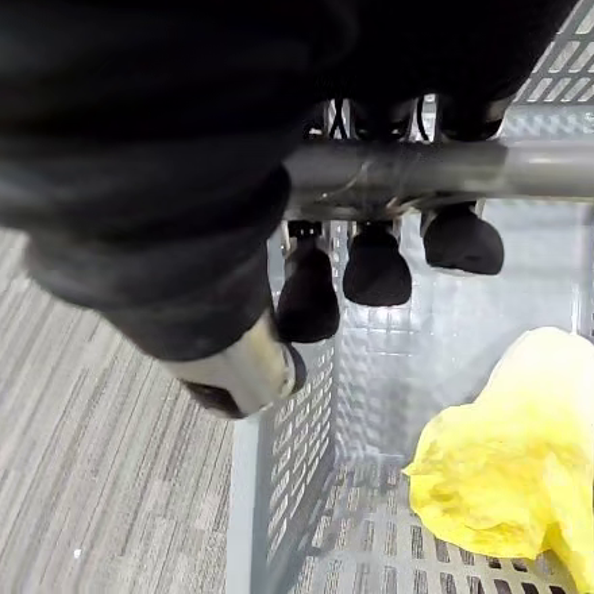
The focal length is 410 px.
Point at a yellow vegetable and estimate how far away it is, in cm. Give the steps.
Location: (516, 482)
Edges: (500, 556), (510, 346)
Span in pixels = sqrt((510 - 500)^2 + (556 - 346)^2) = 210 px
Actual span: about 14.0 cm
Depth = focal length * actual span / span in pixels = 410 * 14.0 / 210 = 27.3 cm
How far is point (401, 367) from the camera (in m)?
0.336
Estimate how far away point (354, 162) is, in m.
0.103
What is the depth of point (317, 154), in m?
0.098
